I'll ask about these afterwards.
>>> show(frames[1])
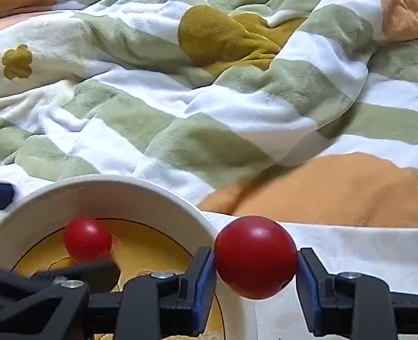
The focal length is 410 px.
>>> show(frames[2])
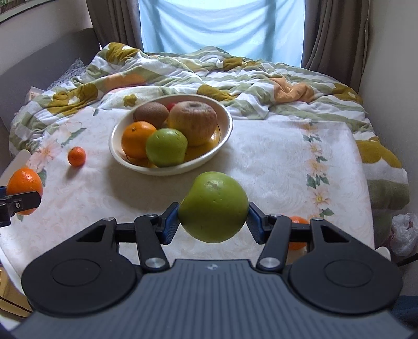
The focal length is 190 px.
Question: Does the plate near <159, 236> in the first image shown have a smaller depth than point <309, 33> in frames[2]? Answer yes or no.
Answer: yes

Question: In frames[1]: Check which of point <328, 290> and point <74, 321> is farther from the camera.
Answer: point <328, 290>

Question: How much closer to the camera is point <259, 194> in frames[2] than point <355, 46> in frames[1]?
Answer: 305 millimeters

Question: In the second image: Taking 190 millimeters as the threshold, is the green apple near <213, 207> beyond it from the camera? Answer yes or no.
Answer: no

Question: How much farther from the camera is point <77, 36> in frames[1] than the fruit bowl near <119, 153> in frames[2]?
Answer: 370 millimeters

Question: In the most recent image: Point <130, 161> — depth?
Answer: about 269 millimeters

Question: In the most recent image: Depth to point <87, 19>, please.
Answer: about 1108 millimeters

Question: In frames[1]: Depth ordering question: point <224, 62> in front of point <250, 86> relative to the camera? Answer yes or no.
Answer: no

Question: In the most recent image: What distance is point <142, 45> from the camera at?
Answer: about 1335 millimeters

